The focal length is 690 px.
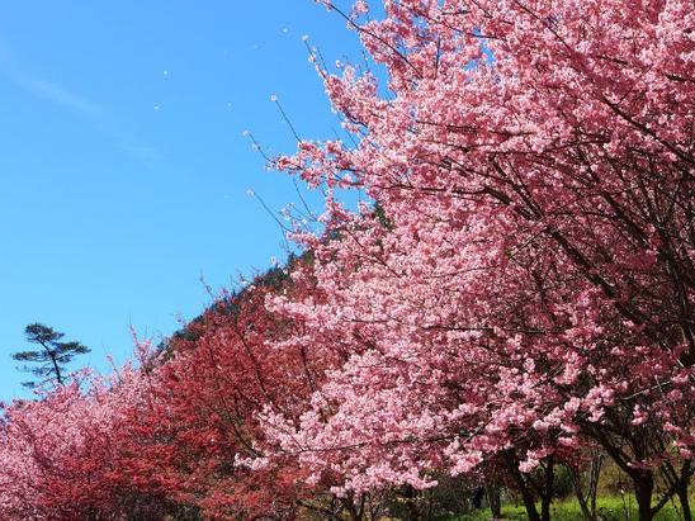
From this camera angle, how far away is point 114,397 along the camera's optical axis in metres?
25.2

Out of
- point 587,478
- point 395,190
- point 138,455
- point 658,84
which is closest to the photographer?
point 658,84

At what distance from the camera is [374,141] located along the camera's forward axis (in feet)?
18.9

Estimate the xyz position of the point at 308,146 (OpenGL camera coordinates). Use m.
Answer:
(-0.33, 0.97, -5.91)

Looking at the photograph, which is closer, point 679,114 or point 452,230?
point 679,114

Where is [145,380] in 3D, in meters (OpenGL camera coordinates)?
(-7.29, -4.34, -25.10)

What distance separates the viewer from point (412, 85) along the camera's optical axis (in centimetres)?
684

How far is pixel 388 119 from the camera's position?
16.4 feet

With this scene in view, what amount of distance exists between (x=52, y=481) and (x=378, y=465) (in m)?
12.7

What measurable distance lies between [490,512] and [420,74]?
13629 millimetres

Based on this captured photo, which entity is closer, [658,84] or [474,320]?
[658,84]

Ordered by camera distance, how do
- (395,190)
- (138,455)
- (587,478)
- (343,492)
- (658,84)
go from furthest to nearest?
(587,478) → (138,455) → (343,492) → (395,190) → (658,84)

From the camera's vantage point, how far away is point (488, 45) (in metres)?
4.88

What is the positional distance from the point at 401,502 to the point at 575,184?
1066cm

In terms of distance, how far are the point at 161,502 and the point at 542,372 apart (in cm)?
1408

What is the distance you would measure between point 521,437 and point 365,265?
9.05 ft

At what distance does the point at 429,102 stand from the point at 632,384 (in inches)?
153

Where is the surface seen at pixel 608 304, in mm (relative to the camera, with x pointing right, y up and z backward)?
(2097, -357, -5552)

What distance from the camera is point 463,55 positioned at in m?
5.47

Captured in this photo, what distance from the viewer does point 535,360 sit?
6.10 meters

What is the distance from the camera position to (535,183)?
4835mm

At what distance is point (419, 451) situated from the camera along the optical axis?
6554 mm

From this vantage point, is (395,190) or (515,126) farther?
(395,190)
